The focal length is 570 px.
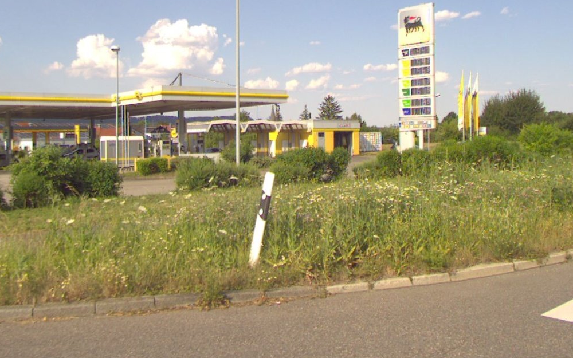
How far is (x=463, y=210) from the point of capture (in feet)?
26.6

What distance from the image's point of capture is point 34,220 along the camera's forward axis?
931 centimetres

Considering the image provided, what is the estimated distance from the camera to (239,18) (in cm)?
1945

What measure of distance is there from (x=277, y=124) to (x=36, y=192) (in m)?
53.3

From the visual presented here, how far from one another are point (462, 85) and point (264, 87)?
2826 cm

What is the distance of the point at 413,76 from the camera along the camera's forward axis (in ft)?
78.0

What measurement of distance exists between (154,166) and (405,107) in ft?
61.7

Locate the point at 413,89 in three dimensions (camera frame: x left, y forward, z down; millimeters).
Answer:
(-5204, 23843, -3615)

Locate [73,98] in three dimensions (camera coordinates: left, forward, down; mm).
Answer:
(16812, 43262, -6114)

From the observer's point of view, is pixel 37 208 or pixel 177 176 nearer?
pixel 37 208

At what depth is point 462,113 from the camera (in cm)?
6283

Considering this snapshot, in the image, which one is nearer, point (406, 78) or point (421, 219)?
point (421, 219)

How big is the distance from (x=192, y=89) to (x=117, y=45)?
6231 millimetres

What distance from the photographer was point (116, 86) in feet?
119

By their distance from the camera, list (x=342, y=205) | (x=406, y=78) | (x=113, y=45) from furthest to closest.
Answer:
(x=113, y=45), (x=406, y=78), (x=342, y=205)

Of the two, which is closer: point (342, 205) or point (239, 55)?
point (342, 205)

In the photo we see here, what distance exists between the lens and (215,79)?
1802 inches

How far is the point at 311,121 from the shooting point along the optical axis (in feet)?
226

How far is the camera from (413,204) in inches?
308

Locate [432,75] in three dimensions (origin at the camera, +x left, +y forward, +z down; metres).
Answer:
(-5.82, 23.16, -4.01)

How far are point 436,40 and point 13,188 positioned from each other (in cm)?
1717

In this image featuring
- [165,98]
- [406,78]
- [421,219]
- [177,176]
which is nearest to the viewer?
[421,219]

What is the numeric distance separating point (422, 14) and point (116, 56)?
21336 mm
